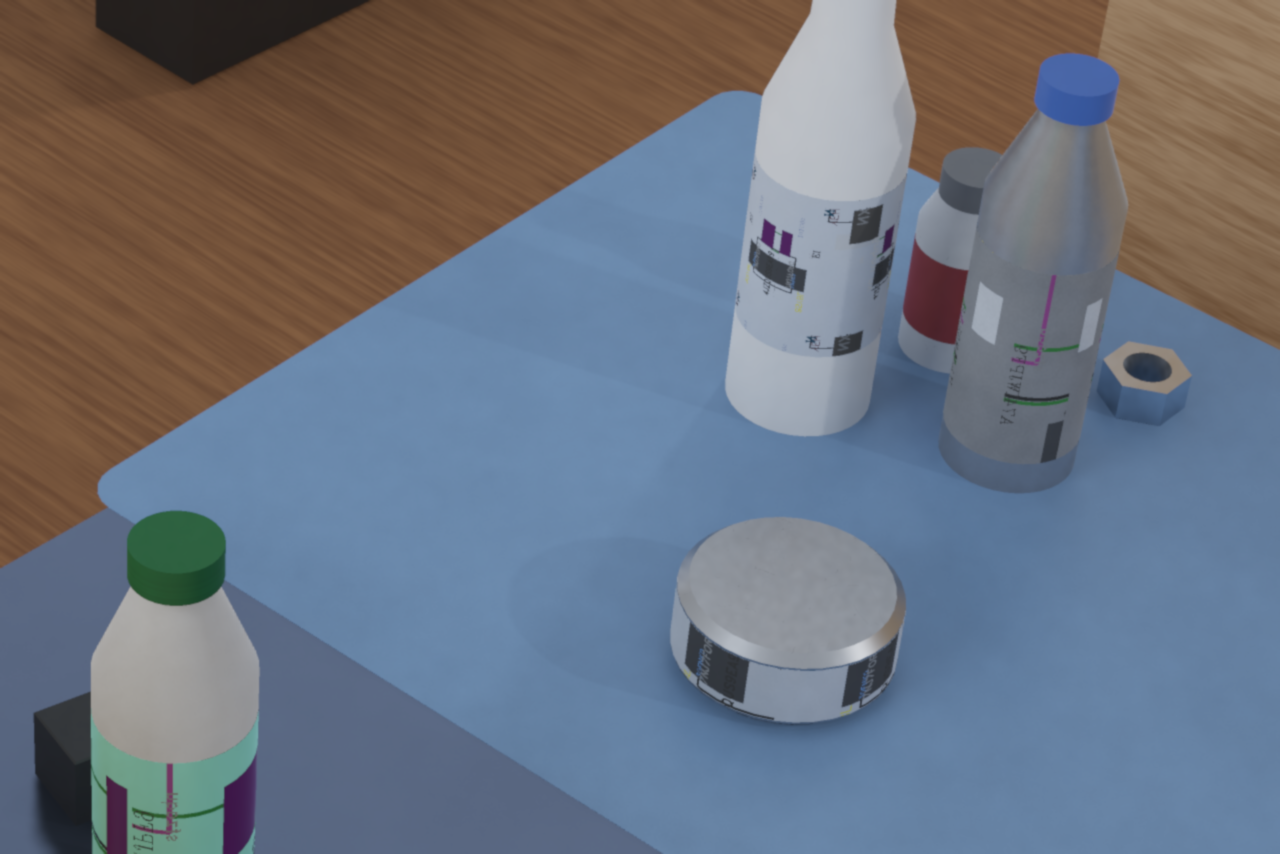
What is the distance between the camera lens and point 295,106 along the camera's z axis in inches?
109.82

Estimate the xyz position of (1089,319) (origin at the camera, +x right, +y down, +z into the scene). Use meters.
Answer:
(0.174, -0.042, 1.342)

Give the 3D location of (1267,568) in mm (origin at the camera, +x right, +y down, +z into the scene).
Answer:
(247, 56, 1363)

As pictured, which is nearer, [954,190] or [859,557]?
[859,557]

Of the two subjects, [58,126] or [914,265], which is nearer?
[914,265]

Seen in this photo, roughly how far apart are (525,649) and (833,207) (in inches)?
8.26

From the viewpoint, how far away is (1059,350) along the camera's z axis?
134.4 cm

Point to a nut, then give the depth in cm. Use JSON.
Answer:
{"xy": [1144, 383], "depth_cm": 142.4}

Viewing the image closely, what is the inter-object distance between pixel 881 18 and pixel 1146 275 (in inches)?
23.82

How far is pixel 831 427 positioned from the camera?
1.404 metres

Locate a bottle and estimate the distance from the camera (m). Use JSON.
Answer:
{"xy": [174, 702], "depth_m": 1.066}

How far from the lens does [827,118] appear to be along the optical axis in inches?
51.82

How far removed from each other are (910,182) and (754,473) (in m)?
0.232

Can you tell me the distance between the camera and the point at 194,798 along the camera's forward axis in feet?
3.573

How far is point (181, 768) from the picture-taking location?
108.0 centimetres

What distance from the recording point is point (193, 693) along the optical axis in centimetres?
106.6

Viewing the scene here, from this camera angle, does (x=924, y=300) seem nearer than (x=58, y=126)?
Yes

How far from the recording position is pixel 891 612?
126.7 cm

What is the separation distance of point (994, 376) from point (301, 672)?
11.74 inches
